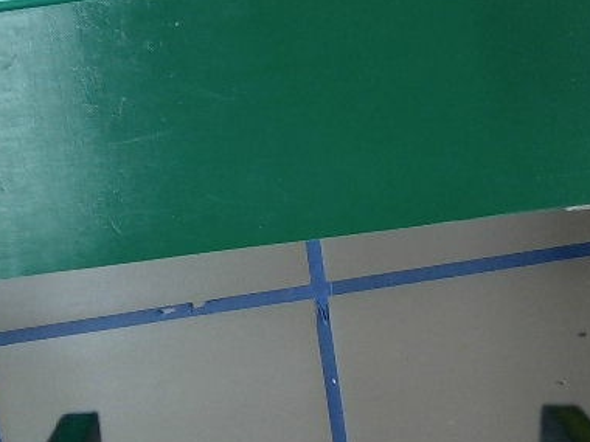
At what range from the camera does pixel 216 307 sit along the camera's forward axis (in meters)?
0.50

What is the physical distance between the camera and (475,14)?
1.270 feet

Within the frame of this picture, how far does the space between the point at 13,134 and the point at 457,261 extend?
11.68 inches

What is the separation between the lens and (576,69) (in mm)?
396

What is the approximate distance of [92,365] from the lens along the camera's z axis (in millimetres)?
508

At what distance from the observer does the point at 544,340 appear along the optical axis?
51.8 centimetres

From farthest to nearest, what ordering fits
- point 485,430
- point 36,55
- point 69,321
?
1. point 485,430
2. point 69,321
3. point 36,55

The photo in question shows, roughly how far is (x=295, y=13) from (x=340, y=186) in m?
0.10

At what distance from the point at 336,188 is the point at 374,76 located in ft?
0.21

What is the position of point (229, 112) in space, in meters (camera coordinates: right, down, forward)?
(-0.036, -0.060, 0.394)

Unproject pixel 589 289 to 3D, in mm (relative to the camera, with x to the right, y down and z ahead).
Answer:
(201, 46, 509)

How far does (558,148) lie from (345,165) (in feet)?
0.39

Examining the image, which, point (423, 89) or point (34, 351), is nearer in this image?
point (423, 89)

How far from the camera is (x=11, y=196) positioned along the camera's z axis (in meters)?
0.40

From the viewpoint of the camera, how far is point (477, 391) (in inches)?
20.70

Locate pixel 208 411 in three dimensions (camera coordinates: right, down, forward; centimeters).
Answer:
(-6.1, 13.5, 52.1)

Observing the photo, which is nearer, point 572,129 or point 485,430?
point 572,129

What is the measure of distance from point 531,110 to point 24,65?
280mm

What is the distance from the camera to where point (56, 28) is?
1.245ft

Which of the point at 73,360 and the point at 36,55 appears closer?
the point at 36,55

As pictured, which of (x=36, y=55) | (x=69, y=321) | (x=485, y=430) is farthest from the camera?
(x=485, y=430)

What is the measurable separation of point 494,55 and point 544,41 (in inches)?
1.09

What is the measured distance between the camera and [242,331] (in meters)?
0.51
